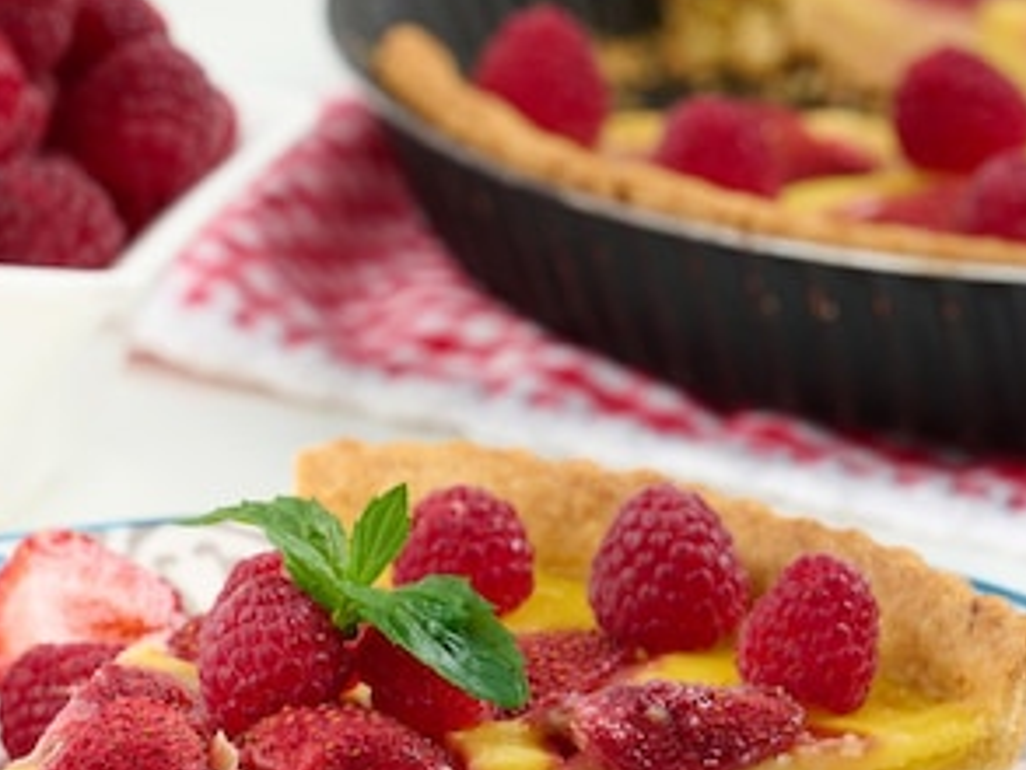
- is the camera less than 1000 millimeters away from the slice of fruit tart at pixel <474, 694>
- yes
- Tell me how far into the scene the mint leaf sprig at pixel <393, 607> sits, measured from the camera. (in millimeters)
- Approximately 731 millimeters.
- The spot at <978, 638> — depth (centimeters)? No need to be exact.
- Around 77 centimeters.
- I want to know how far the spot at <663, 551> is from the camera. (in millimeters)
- It's 769 millimeters away.
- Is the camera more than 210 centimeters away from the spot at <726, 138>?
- no
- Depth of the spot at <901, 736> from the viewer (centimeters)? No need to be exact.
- It's about 76 centimeters away.
